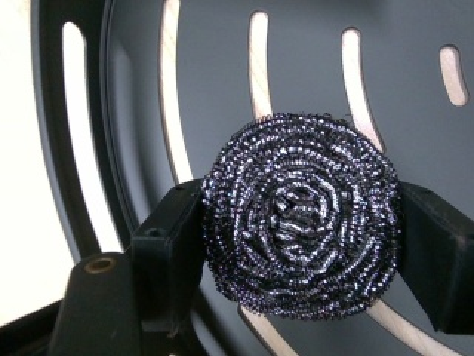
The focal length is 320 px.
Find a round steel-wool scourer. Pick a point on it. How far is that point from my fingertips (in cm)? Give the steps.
Where the fingertips would meet: pixel (291, 196), depth ≈ 11.2 cm
Round steel-wool scourer: pixel (302, 226), depth ≈ 7.0 cm
Forward = object depth - fingertip depth = 7.0 - 11.2 = -4.2 cm
Right of the fingertips ≈ -0.1 cm
Down from the fingertips ≈ 0.4 cm
Distance = √(forward² + right² + down²) = √((-4.2)² + (-0.1)² + 0.4²) = 4.2 cm
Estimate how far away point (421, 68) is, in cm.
13.7
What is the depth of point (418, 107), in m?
0.136
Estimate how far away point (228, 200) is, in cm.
7.6
